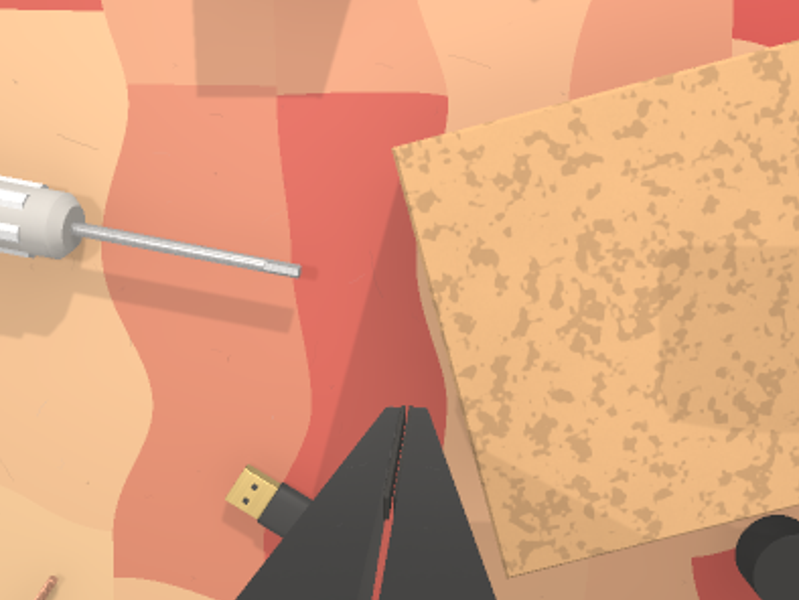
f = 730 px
[INFO] TCP lateral offset to the USB stick @ (268, 501): left: 4.6 centimetres
[INFO] the screwdriver @ (43, 221) forward separation from the jaw tips along the gripper's pointing direction: 3.3 centimetres
[INFO] measured fingertip distance to the cap @ (785, 564): 13.2 centimetres
[INFO] Euclidean distance to the box @ (692, 296) from fingertips: 7.1 centimetres
[INFO] L/R offset from the fingertips to the screwdriver @ (43, 221): left: 10.0 centimetres
[INFO] point (364, 422) distance from fingertips: 5.6 centimetres
[INFO] end effector lateral offset to point (124, 582): left: 9.4 centimetres
